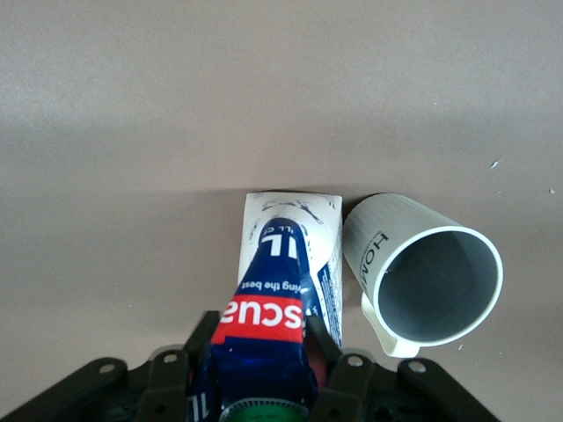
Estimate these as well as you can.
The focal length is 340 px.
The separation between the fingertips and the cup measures 6.6in.
